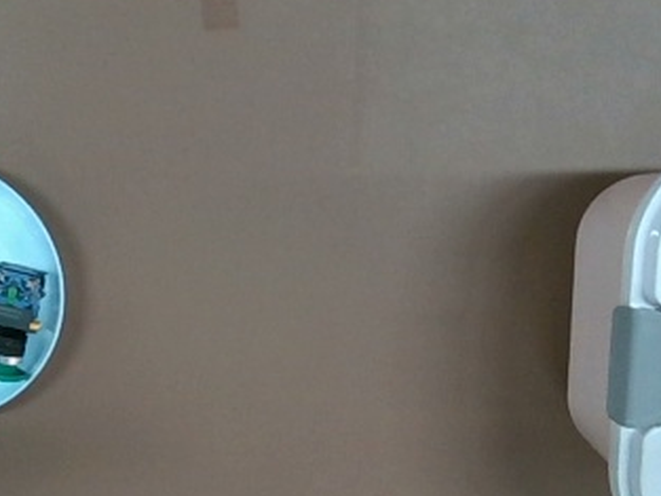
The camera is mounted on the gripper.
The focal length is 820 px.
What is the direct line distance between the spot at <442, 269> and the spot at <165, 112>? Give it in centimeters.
21.8 cm

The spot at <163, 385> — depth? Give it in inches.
22.4 in

